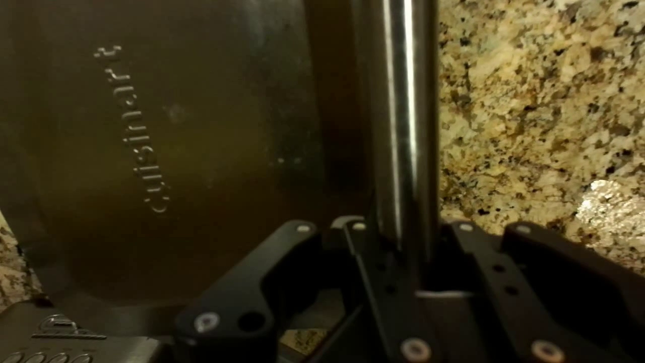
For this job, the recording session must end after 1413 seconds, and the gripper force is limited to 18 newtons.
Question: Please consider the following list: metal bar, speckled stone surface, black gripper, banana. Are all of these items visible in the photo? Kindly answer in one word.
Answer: No

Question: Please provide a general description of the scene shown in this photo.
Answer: The photo shows a close view of a smooth metal panel bearing raised lettering, with a shiny cylindrical metal bar beside it. A speckled stone surface in tan, brown and black lies beneath. Black gripper parts with visible screws extend in from the bottom edge, and the lighting is dim.

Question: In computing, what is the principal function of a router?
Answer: A router forwards data packets between different computer networks.

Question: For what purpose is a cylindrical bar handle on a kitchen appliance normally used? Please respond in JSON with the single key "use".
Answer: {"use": "gripping the appliance in order to open or close it"}

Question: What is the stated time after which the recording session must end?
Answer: 1413 seconds

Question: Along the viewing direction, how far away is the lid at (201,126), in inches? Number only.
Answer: 6.5

